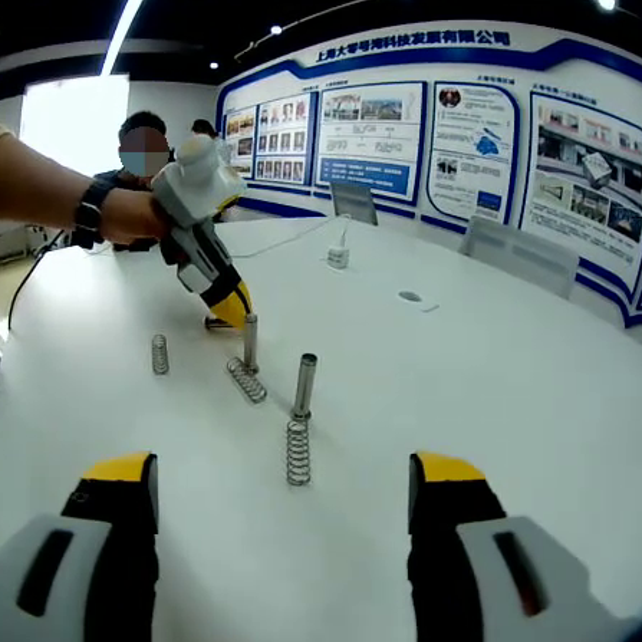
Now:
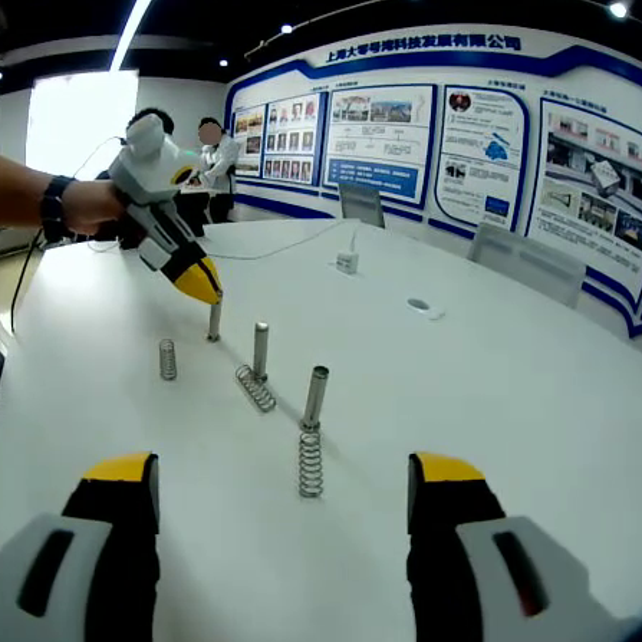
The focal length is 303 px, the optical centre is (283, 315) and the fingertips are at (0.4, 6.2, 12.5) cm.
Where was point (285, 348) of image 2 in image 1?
[277, 341]
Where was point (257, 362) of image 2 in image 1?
[248, 354]
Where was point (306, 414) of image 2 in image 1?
[296, 403]
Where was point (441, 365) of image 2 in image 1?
[433, 355]
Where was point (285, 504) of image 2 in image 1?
[276, 496]
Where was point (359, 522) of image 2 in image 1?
[350, 509]
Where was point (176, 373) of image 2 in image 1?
[168, 367]
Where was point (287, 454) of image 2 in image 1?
[277, 443]
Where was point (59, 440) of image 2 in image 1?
[55, 436]
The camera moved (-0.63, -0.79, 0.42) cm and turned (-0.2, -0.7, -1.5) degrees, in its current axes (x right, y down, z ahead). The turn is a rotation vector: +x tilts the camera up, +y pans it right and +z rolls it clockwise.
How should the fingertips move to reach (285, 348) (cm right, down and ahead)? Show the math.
Same point in image 1: (277, 341)
Lens distortion: small
Without the rotation = (277, 341) rotated by (0.2, 0.7, 1.5) degrees = (280, 340)
Disparity in y = 340 − 348 = -8 px, too small to triangulate
Depth ≈ 33.1 cm
Right of the camera = (x − centre x) × depth / focal length = (285 − 283) × 33.1 / 303 = 0.2 cm
Down from the camera = (y − centre y) × depth / focal length = (348 − 315) × 33.1 / 303 = 3.6 cm
From the fingertips = (right, down, depth) − fingertips = (0.2, 3.6, 33.1) − (0.4, 6.2, 12.5) = (-0.2, -2.6, 20.6) cm
Between the fingers? no
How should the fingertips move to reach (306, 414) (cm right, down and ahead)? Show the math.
Same point in image 1: (296, 403)
Lens distortion: small
Without the rotation = (296, 403) rotated by (0.2, 0.7, 1.5) degrees = (297, 402)
Disparity in y = 402 − 414 = -12 px
Pixels from centre = 402 − 315 = 87 px
Depth = (focal length × move down − pixels from centre × move ahead) / disparity = (303 × (-0.79) − 87 × 0.42) / (-12) = (-239.37 − 36.54) / (-12) = -275.91 / (-12) = 23.0 cm
Right of the camera ≈ 1.8 cm
Down from the camera ≈ 7.8 cm
From the fingertips = (right, down, depth) − fingertips = (1.8, 7.8, 23.0) − (0.4, 6.2, 12.5) = (1.4, 1.6, 10.5) cm
Between the fingers? no
